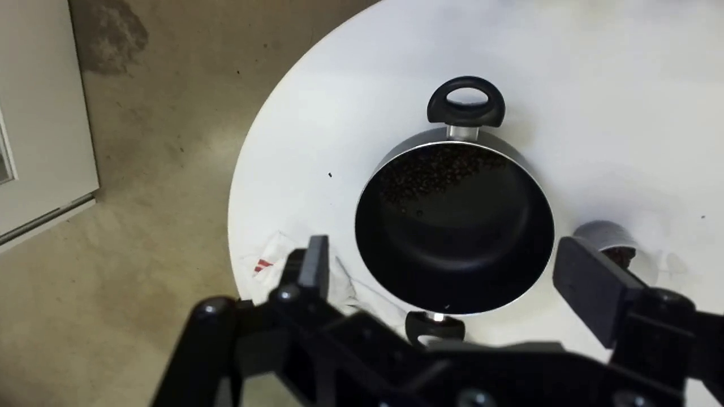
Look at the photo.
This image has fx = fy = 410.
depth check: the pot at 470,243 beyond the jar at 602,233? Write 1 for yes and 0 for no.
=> 1
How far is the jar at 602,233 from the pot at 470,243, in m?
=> 0.178
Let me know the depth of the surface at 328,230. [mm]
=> 706
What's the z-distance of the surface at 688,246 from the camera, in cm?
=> 56.9
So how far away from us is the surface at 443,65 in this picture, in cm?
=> 54.9
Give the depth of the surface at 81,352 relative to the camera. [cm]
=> 242.3
